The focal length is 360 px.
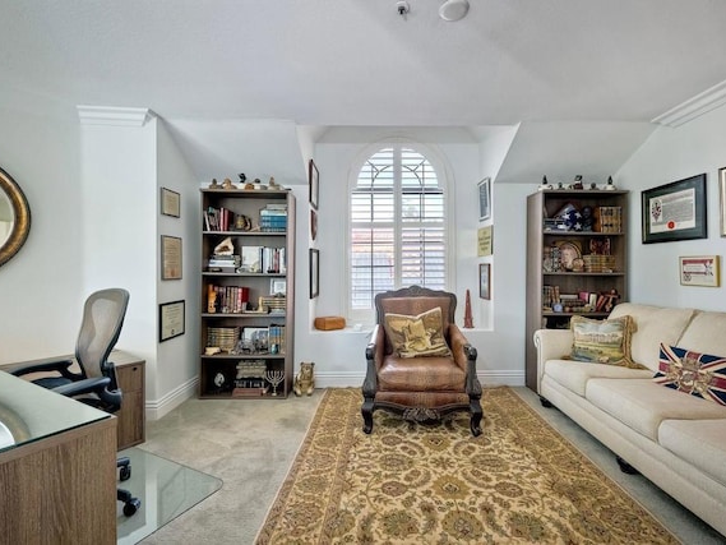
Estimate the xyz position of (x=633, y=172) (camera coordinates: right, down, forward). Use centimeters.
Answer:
(263, -97, 338)

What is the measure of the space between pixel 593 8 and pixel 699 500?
2387 millimetres

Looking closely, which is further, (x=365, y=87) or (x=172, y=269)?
(x=172, y=269)

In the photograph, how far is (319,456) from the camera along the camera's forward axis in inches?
93.0

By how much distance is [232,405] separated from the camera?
3.29 metres

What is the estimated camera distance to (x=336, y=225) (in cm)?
409

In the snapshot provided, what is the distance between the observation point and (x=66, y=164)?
2.89m

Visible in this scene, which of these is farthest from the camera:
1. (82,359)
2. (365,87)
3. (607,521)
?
(365,87)

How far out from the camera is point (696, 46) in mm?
1995

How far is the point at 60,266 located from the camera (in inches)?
113

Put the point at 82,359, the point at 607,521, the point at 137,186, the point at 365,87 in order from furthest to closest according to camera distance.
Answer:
the point at 137,186 → the point at 365,87 → the point at 82,359 → the point at 607,521

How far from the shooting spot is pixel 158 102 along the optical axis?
9.09 ft

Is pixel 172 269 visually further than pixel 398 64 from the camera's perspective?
Yes

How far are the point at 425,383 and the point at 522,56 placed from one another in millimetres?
2237

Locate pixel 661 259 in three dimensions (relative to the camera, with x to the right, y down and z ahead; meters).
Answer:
(2.64, -0.11, 3.07)

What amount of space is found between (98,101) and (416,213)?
117 inches

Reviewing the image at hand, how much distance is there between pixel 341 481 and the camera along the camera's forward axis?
2.07m

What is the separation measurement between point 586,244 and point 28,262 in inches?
193

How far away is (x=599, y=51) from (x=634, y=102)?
947 mm

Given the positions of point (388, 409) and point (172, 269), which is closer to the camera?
point (388, 409)

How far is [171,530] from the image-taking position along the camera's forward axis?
68.3 inches

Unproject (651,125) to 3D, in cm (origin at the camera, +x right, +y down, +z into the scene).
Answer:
(255, -129, 307)

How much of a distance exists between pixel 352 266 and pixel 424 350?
1466mm
